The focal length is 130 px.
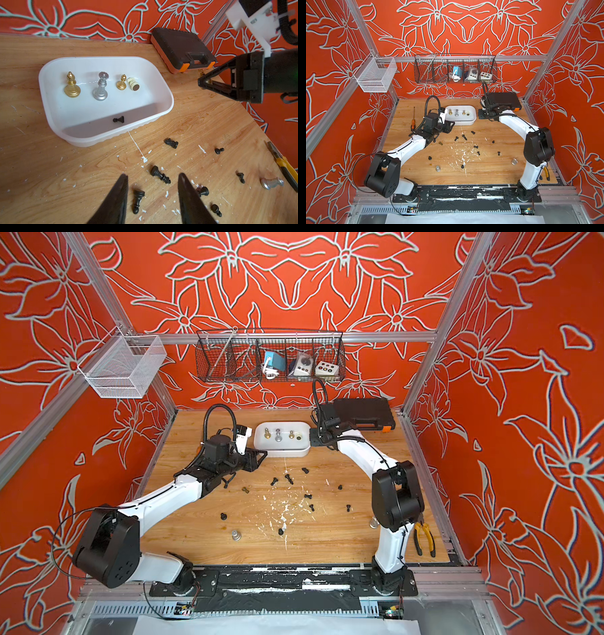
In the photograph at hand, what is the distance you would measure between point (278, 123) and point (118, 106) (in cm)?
68.8

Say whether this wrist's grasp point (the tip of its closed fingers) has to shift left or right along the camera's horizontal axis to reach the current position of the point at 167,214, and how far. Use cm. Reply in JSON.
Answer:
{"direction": "right", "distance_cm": 3.2}

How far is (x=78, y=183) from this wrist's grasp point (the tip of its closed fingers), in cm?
17.5

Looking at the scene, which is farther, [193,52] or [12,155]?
[193,52]

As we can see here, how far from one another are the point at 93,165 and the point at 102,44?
33.1cm

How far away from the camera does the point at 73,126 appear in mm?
246

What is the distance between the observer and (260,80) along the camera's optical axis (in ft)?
0.536

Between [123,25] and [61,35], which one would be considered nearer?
[61,35]

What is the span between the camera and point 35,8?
0.293 m

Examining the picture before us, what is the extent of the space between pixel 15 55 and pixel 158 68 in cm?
36.4

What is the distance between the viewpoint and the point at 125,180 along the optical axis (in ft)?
0.289

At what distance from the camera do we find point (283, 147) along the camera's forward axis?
1.775 ft

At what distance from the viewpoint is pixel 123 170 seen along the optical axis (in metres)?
0.245

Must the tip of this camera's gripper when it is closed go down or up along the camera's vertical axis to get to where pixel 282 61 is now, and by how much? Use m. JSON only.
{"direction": "up", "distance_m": 0.110}

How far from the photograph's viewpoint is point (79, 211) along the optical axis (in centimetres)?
19.6

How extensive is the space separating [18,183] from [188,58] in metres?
0.507

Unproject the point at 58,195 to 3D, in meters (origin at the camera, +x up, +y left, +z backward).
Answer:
(-0.117, 0.135, -0.196)

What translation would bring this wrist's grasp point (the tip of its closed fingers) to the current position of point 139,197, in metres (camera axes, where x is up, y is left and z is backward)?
(-0.092, 0.019, -0.127)

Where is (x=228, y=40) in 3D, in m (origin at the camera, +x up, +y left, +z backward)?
(0.339, -0.405, -0.617)

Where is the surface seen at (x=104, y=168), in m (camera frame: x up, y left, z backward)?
(-0.097, 0.082, -0.234)

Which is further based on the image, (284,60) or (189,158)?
(189,158)

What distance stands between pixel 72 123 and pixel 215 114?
436mm

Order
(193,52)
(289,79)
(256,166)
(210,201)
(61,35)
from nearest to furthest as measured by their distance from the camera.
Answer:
(289,79) → (210,201) → (61,35) → (256,166) → (193,52)

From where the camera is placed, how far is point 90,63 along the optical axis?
0.874ft

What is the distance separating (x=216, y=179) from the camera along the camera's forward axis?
1.040ft

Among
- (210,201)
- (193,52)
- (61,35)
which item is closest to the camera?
(210,201)

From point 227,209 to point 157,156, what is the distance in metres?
0.199
